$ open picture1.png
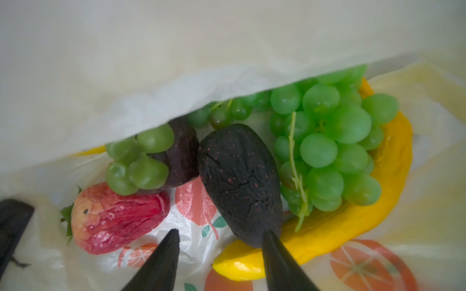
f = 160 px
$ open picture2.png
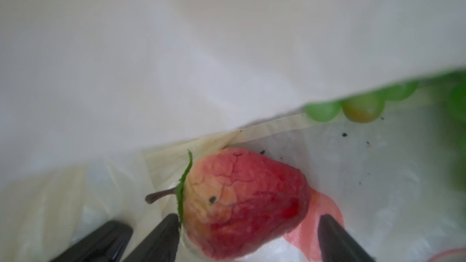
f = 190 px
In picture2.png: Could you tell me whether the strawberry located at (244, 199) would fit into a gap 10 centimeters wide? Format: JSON {"answer": true}
